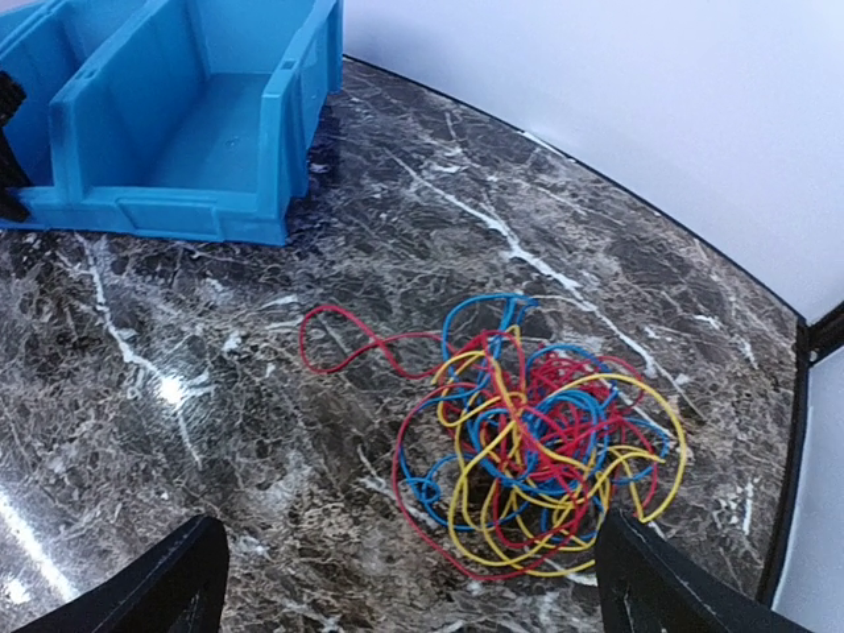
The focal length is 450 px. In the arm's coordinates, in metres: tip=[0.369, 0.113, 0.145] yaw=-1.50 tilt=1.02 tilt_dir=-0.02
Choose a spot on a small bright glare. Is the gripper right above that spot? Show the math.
Small bright glare: at (172, 389)
Where the gripper would land: (374, 561)
Gap right in the image ≈ -0.123 m
Gap up in the image ≈ 0.087 m
Image right, in the arm's axes = (cos(yaw), sin(yaw)) = (cos(-1.50), sin(-1.50)) = (0.071, -0.997)
Image up, in the arm's axes = (-sin(yaw), cos(yaw)) = (0.997, 0.071)
Move = gap right × image right + gap up × image up = -0.123 × (0.071, -0.997) + 0.087 × (0.997, 0.071) = (0.078, 0.129) m
New position = tip + move = (0.369, 0.113) + (0.078, 0.129) = (0.447, 0.242) m
Distance to move = √(0.078² + 0.129²) = 0.151 m
Lined up (within 0.02 m)? 0.151 ≥ 0.02, so no
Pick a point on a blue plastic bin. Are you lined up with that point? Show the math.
Blue plastic bin: at (182, 125)
Where the gripper would land: (374, 561)
Gap right in the image ≈ -0.185 m
Gap up in the image ≈ 0.318 m
Image right, in the arm's axes = (cos(yaw), sin(yaw)) = (cos(-1.50), sin(-1.50)) = (0.071, -0.997)
Image up, in the arm's axes = (-sin(yaw), cos(yaw)) = (0.997, 0.071)
Move = gap right × image right + gap up × image up = -0.185 × (0.071, -0.997) + 0.318 × (0.997, 0.071) = (0.304, 0.207) m
New position = tip + move = (0.369, 0.113) + (0.304, 0.207) = (0.673, 0.320) m
Distance to move = √(0.304² + 0.207²) = 0.368 m
Lined up (within 0.02 m)? 0.368 ≥ 0.02, so no
